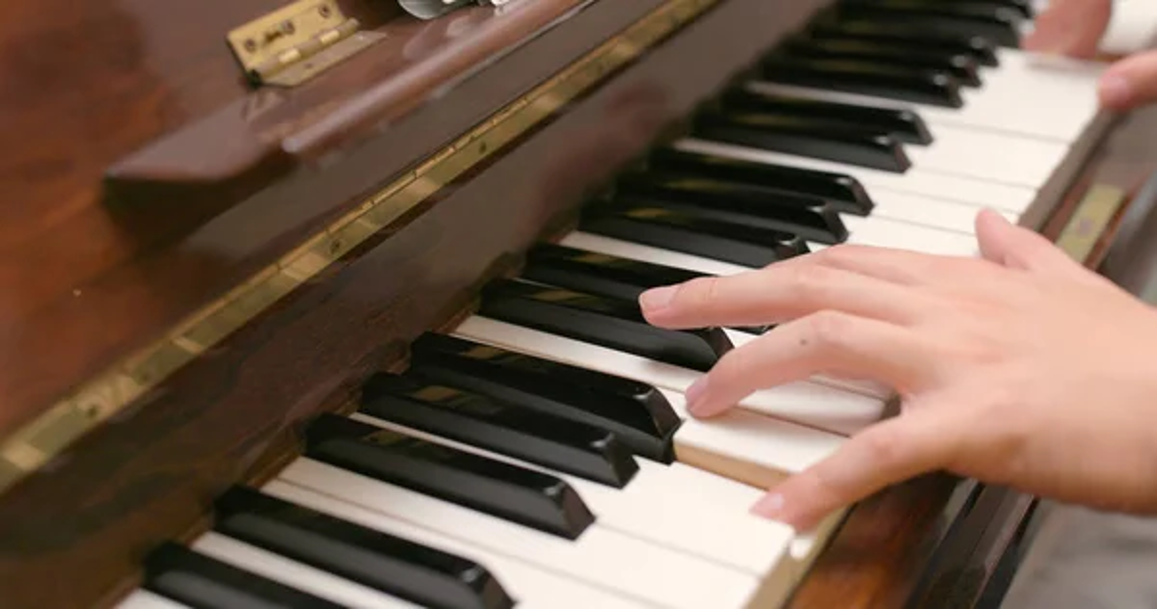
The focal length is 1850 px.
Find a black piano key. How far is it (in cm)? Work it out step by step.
Position in the image: (452, 476)
Edge pixels: (309, 430), (591, 519)
Size in pixels = √((591 - 309)² + (519 - 430)²) = 296 px
True size ≈ 8.7 cm
Distance = focal length · true size / size in pixels = 1850 · 8.7 / 296 = 54.4 cm
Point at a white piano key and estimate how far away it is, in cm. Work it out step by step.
Position in the image: (654, 521)
Edge pixels: (353, 417), (785, 556)
Size in pixels = √((785 - 353)² + (556 - 417)²) = 454 px
True size ≈ 12.9 cm
Distance = focal length · true size / size in pixels = 1850 · 12.9 / 454 = 52.6 cm
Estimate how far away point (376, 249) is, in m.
0.586
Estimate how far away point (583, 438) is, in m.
0.551
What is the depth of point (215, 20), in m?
0.526
